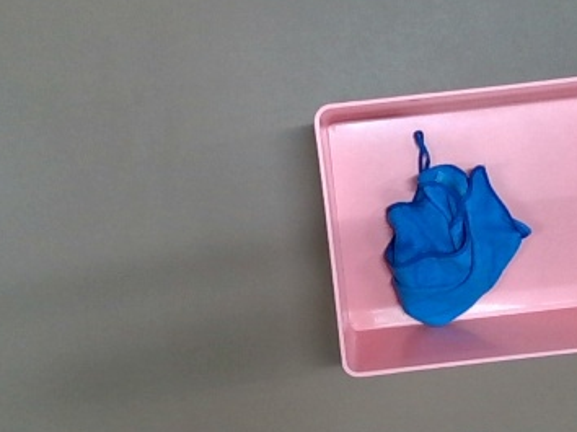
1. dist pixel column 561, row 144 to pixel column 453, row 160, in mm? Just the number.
108
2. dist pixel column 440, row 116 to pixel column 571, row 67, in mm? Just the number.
136
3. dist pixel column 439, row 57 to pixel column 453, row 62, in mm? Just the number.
15
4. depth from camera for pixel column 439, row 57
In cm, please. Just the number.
61.5
